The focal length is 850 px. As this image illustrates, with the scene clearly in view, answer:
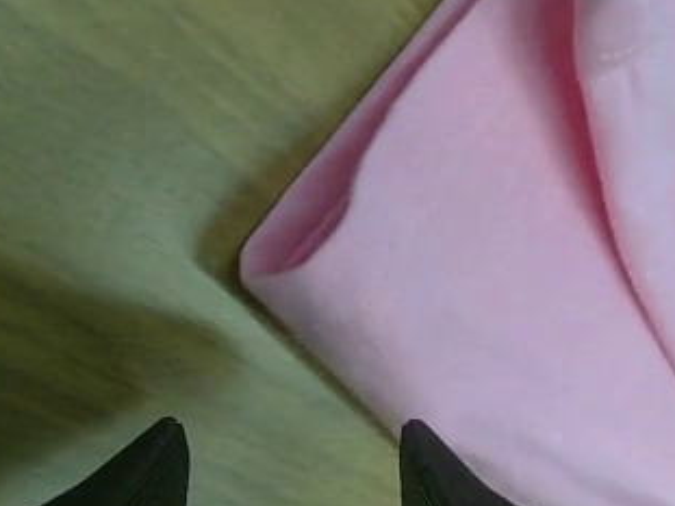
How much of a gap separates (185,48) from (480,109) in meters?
0.066

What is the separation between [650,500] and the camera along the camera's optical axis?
0.244 metres

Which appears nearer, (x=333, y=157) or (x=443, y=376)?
(x=333, y=157)

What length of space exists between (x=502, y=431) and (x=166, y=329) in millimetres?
90

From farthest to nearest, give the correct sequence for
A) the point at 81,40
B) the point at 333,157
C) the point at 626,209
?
the point at 626,209 > the point at 333,157 > the point at 81,40

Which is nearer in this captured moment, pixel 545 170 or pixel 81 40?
pixel 81 40

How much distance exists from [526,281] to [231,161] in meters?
0.079

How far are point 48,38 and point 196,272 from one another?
0.155 ft

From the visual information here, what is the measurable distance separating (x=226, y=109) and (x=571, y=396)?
11.7 centimetres

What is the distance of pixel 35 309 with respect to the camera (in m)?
0.144

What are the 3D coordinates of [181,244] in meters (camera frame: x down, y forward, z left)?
(-0.001, 0.156, 0.029)

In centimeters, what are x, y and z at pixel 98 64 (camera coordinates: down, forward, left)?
(-3.1, 14.4, 4.0)

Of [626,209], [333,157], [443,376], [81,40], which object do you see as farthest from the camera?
[626,209]

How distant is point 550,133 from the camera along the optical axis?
0.196 metres

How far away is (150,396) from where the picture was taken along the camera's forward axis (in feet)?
0.517

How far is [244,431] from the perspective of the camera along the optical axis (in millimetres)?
169

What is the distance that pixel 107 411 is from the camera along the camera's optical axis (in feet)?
0.504

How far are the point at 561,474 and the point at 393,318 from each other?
0.242 feet

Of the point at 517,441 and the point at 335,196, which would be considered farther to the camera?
the point at 517,441

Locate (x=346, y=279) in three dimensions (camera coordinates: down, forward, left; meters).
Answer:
(0.006, 0.173, -0.002)

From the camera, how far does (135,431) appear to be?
0.515 feet

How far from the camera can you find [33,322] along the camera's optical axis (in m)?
0.144

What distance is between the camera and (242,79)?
0.519ft
